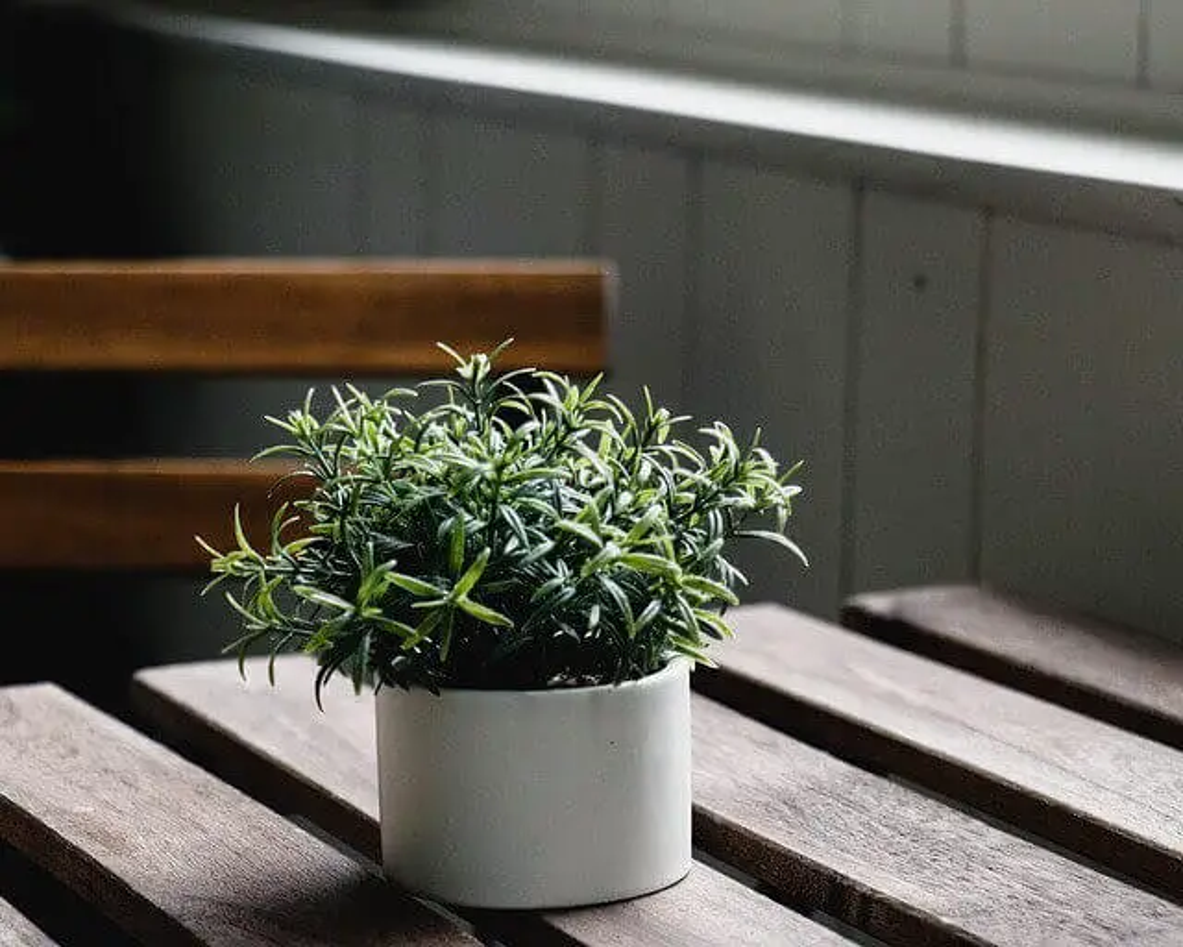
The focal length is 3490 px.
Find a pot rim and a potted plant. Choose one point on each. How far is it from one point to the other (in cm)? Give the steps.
Pot rim: pixel (557, 692), depth ≈ 113.5 cm
Potted plant: pixel (514, 616), depth ≈ 113.7 cm
Gap in the image plane ≈ 2.8 cm
Depth gap = 113.7 - 113.5 = 0.2 cm
Straight-line distance = √(gap in the image plane² + depth gap²) = √(2.8² + 0.2²) = 2.8 cm
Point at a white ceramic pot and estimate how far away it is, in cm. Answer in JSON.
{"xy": [536, 790], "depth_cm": 114.2}
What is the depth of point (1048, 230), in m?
1.680
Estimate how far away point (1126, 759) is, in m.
1.298
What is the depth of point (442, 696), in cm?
114.0
